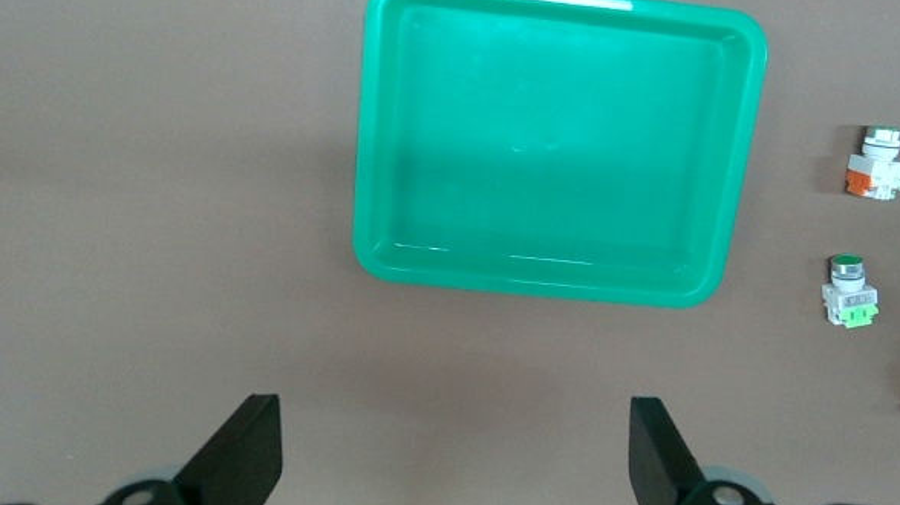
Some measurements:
What lateral and vertical jog brings the TCP onto the line toward the green tray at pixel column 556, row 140?
Answer: 0.065 m to the right, then 0.071 m up
What advance is still needed to bring the fingertips level with the green tray?
Answer: about 0.374 m
